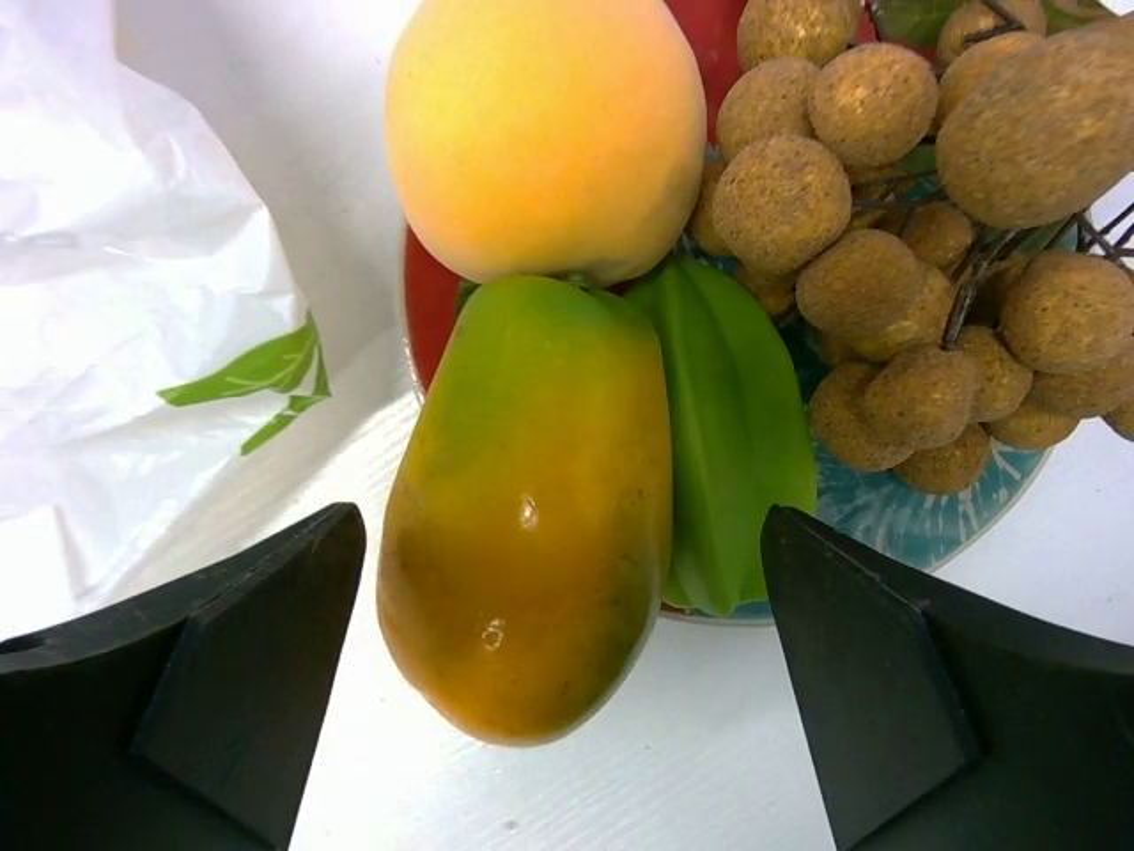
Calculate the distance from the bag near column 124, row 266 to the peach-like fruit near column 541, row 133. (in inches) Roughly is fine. 4 inches
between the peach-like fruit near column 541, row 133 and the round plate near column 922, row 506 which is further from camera the round plate
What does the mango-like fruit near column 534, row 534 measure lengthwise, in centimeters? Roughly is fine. 9 centimeters
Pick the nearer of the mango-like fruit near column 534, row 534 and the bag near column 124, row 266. the mango-like fruit
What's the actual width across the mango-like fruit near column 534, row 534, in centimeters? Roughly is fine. 6 centimeters
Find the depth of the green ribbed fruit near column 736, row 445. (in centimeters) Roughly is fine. 16 centimeters
